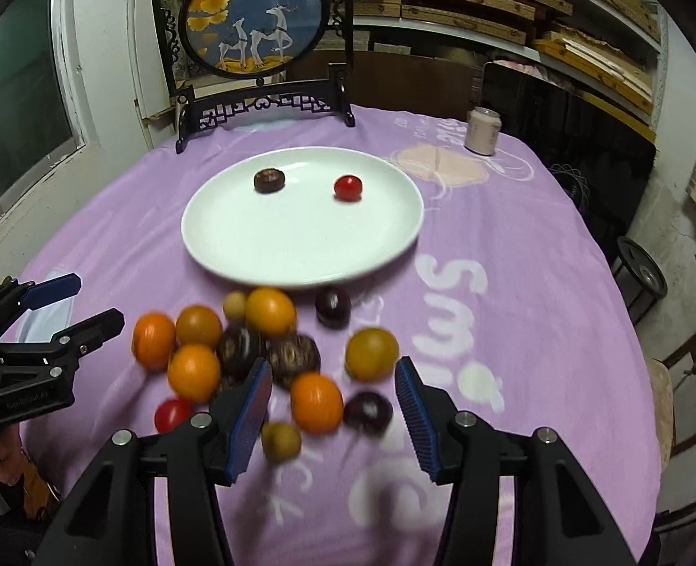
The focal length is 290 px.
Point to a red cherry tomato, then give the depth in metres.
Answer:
(347, 186), 0.315 metres

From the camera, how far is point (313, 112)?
23.13 inches

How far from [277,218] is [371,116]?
18.00 inches

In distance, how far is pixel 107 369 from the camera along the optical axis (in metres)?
0.177

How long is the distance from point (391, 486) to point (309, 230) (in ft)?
0.799

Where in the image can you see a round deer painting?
(264,25)

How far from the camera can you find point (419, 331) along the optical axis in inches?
8.77

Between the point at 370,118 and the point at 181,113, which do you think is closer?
the point at 181,113

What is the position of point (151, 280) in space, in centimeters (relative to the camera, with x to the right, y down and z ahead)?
(-20.0, -0.4, 24.7)

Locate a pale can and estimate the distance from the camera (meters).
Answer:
[481,129], 0.453 meters

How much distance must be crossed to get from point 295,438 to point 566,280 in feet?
1.026

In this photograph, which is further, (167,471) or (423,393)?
(423,393)

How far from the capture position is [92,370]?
6.81 inches

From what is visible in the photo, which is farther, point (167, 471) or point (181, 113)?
point (181, 113)

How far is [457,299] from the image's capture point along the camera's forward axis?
0.244 m

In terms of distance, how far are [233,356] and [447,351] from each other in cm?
15.5

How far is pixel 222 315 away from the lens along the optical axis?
226mm

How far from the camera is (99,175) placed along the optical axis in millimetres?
920

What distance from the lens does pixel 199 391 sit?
156 millimetres

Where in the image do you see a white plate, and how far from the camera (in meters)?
(292, 247), 0.276 meters

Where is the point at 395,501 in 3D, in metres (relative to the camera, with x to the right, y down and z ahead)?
(0.030, 0.131, 0.136)

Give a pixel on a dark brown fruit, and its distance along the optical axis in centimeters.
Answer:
[270,179], 33.2 centimeters
